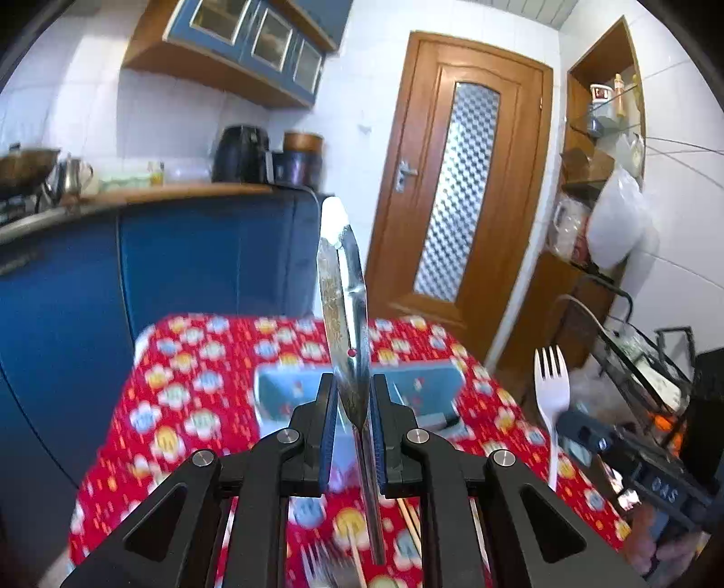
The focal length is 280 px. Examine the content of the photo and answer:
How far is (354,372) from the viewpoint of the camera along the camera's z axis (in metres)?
0.11

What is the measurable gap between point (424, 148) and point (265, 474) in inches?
62.73

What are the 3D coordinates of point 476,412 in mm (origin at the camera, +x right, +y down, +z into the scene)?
(177, 150, 364)

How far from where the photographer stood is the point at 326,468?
0.07 metres

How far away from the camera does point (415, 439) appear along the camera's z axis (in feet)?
0.26

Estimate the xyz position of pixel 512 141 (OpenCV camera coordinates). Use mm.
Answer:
(851, -914, 1135)

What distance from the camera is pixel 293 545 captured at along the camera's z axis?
0.17 m

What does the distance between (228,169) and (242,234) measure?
385 millimetres

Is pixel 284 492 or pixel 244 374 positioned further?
pixel 244 374

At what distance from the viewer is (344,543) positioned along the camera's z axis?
0.584ft

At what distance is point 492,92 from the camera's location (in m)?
1.06

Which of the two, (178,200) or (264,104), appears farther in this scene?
(264,104)

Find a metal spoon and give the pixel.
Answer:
[342, 289]

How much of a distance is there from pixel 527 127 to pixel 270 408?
171.1cm

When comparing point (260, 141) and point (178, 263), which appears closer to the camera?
point (178, 263)

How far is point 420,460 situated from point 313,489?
32 millimetres

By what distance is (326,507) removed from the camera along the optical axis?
0.21 meters

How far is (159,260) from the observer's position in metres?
0.58
